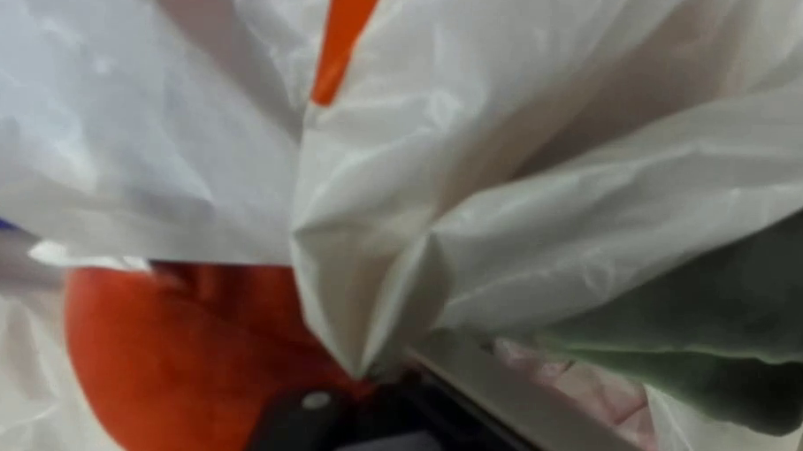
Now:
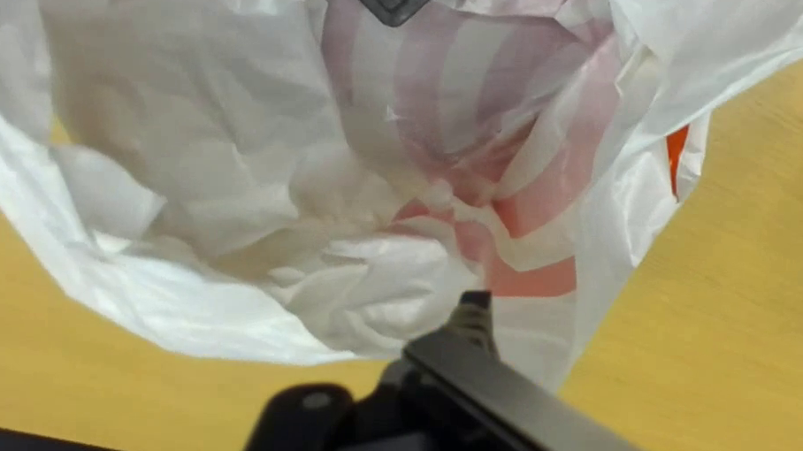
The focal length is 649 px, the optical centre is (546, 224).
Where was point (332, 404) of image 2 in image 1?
on the gripper
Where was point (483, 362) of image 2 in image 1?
on the gripper
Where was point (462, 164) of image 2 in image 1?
out of view
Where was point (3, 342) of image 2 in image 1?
out of view
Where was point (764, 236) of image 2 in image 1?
out of view
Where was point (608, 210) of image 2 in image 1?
out of view
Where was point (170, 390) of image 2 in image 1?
out of view
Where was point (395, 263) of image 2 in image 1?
out of view
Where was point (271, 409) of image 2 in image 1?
on the gripper
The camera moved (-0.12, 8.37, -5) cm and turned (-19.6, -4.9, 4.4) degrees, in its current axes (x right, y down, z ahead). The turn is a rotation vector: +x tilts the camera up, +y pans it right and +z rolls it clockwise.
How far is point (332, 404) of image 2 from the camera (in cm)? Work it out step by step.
Same point in image 1: it moves with the camera, so can't triangulate
Depth ≈ 10.3 cm
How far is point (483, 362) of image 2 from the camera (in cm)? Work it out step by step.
Same point in image 1: it moves with the camera, so can't triangulate
Depth ≈ 11.2 cm
